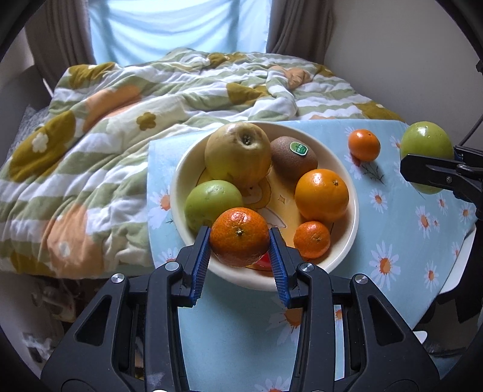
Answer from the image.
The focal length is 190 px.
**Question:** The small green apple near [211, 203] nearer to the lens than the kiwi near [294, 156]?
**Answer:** Yes

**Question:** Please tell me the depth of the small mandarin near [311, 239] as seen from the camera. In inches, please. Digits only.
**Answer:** 5.9

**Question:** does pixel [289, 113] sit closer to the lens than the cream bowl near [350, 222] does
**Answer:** No

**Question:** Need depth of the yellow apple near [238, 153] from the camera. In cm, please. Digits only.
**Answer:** 16.7

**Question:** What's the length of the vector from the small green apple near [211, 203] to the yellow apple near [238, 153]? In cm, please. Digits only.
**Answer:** 5.3

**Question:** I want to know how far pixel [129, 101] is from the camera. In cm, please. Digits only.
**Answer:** 57.1

